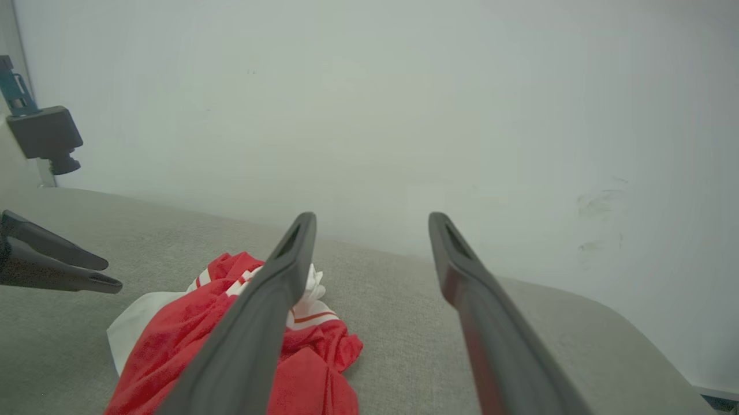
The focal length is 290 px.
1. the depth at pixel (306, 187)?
634 millimeters
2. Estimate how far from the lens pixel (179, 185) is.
694 millimeters
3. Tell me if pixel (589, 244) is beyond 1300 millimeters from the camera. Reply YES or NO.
NO
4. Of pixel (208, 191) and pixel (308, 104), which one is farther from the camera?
Pixel (208, 191)
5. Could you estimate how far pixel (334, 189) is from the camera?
624 millimeters
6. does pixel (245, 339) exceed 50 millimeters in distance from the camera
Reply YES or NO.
YES
